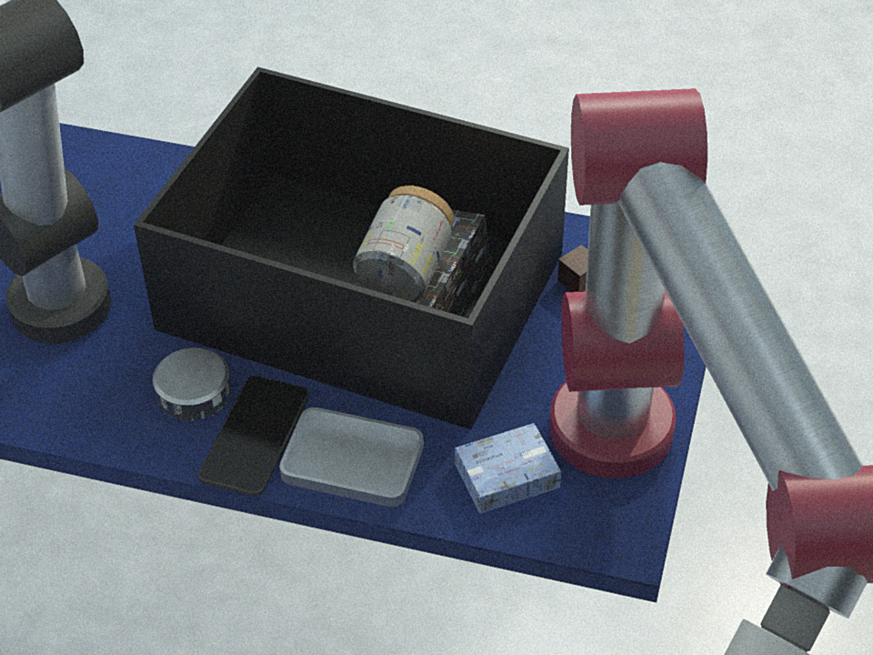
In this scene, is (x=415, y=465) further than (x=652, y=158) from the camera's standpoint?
Yes

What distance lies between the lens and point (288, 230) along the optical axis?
200.5 centimetres

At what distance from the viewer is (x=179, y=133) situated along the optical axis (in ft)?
10.55

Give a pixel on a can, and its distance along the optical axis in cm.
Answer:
(192, 384), 179.2 cm

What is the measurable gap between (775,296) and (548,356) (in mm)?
1142

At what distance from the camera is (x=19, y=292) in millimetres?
1892

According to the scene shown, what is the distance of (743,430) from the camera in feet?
4.71

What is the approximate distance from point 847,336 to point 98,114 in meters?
1.53

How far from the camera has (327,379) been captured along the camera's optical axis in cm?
182.9

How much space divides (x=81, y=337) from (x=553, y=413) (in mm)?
561

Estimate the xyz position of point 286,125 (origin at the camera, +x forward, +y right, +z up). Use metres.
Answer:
(2.000, -0.185, 0.250)

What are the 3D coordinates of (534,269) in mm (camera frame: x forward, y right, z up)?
(1859, 112, 66)

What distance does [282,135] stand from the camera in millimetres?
2015

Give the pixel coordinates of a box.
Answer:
(507,468)

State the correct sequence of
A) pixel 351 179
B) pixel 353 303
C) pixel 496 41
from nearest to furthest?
1. pixel 353 303
2. pixel 351 179
3. pixel 496 41

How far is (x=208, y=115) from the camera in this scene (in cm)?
325.5

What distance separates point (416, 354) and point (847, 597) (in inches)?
21.83

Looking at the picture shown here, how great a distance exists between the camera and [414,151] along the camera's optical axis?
6.379ft

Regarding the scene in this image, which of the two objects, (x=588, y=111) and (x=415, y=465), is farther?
(x=415, y=465)
